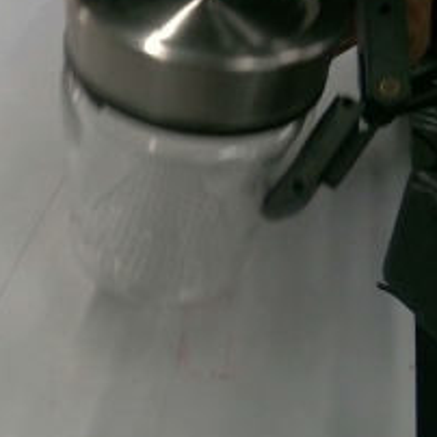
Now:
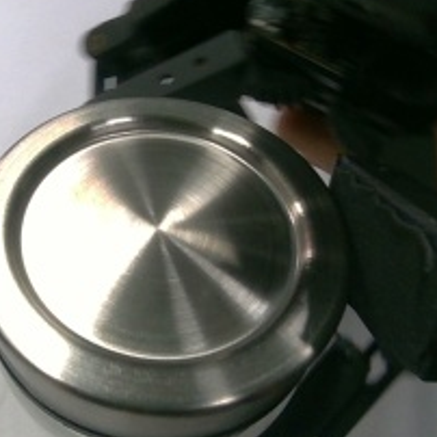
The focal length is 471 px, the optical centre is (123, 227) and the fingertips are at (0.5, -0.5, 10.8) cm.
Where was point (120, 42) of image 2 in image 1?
out of view
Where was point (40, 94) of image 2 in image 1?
[33, 23]
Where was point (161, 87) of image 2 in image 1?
out of view
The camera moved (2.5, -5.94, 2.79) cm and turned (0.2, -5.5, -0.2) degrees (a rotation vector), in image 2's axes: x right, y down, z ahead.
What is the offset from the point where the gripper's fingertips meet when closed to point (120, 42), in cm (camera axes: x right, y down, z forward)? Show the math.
Same point in image 1: out of view, so can't triangulate
Estimated depth ≈ 13.6 cm
Right of the camera = (x − centre x) × depth / focal length = (120 − 123) × 13.6 / 471 = -0.1 cm
Down from the camera = (y − centre y) × depth / focal length = (42 − 227) × 13.6 / 471 = -5.3 cm
Offset = (right, down, depth) − fingertips = (-0.1, -5.3, 13.6) − (0.5, -0.5, 10.8) = (-0.6, -4.8, 2.8) cm
If I closed now, would that point be between the fingertips? no
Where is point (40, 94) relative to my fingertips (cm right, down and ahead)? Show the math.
Same point in image 1: (33, 23)
Lens distortion: small
With the camera's turn undone = (33, 23) rotated by (-0.2, 5.5, 0.2) degrees = (80, 27)
Disparity in y = 27 − 94 = -67 px
Pixels from centre = 27 − 227 = -200 px
Depth = (focal length × move down − pixels from centre × move ahead) / disparity = (471 × (-5.94) − (-200) × 2.79) / (-67) = (-2797.74 − (-558)) / (-67) = -2239.74 / (-67) = 33.4 cm
Right of the camera = (x − centre x) × depth / focal length = (40 − 123) × 33.4 / 471 = -5.9 cm
Down from the camera = (y − centre y) × depth / focal length = (94 − 227) × 33.4 / 471 = -9.4 cm
Offset = (right, down, depth) − fingertips = (-5.9, -9.4, 33.4) − (0.5, -0.5, 10.8) = (-6.4, -8.9, 22.6) cm
If I closed now, would that point be between the fingertips? no
